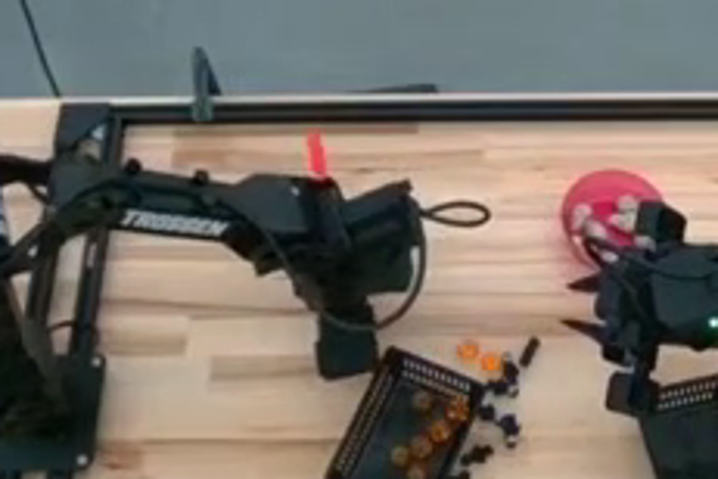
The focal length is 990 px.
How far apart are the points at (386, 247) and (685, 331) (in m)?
0.286
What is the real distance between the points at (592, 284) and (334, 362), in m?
0.269
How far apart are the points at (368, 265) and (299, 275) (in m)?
0.089
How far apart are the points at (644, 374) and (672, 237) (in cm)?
12.1
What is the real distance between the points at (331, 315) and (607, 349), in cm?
30.9
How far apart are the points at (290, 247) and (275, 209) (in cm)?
3.4
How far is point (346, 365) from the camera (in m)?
0.971
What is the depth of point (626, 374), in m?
0.811
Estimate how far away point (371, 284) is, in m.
0.971
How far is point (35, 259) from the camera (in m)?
0.711
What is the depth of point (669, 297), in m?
0.718
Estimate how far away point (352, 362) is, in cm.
97.0
